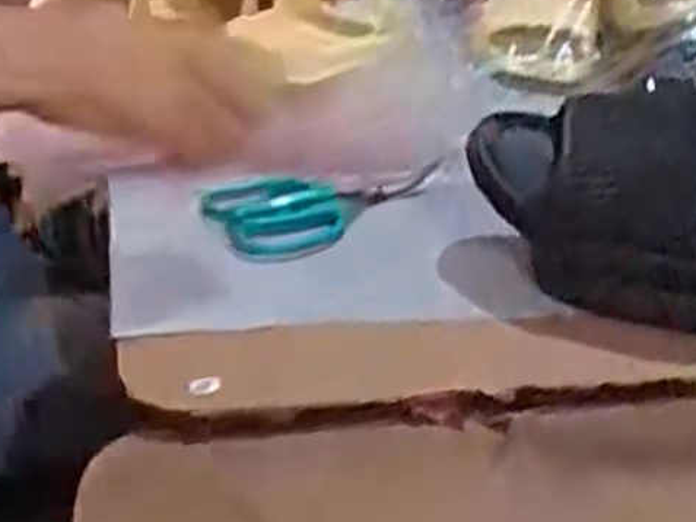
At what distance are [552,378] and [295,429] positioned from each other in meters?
0.130

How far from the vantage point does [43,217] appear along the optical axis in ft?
2.699

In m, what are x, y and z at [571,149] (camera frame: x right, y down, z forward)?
(0.122, -0.061, 0.609)

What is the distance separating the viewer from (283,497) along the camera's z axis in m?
0.545

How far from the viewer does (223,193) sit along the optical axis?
0.693 meters

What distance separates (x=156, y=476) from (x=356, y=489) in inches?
3.80

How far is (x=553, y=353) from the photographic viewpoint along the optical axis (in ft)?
1.855

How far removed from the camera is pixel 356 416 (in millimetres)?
538

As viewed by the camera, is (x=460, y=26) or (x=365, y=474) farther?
(x=460, y=26)

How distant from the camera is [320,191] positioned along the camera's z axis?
26.97 inches

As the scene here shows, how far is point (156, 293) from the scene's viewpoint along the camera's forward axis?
0.641 meters

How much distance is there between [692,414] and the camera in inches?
21.87

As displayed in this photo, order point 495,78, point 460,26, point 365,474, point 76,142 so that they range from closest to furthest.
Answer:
point 365,474 < point 76,142 < point 495,78 < point 460,26

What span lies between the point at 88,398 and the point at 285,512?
1.607 feet

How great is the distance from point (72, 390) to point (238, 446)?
0.497m

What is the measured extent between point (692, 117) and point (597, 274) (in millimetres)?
105

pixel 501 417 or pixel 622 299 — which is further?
pixel 622 299

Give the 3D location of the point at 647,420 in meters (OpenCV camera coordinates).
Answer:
(0.151, 0.080, 0.554)

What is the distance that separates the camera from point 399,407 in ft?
1.760

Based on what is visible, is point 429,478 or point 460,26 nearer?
point 429,478

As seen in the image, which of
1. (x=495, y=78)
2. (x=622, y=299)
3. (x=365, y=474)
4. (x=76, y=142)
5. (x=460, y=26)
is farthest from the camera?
(x=460, y=26)

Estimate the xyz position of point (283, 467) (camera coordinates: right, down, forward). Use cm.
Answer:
(-3.1, 10.0, 54.0)

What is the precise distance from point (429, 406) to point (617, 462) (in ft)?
0.340
